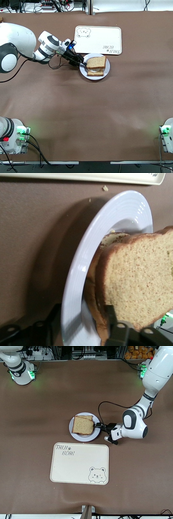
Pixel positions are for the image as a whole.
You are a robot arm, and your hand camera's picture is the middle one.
- How far is the spot at pixel column 51, row 195 from me, looking through this camera? I need it in centimetres. Roughly is fine.
- 13 centimetres.
- Which has the lower depth value, the spot at pixel column 155, row 203 or the slice near column 143, row 278?
- The slice near column 143, row 278.
- In terms of distance to the camera, which is greater: the spot at pixel column 85, row 235 or the spot at pixel column 128, row 303?
- The spot at pixel column 128, row 303.
- How long would a straight line from the spot at pixel column 155, row 203 to the slice near column 143, row 278 be? I need it in centimetres. Roughly is fine.
- 24 centimetres.
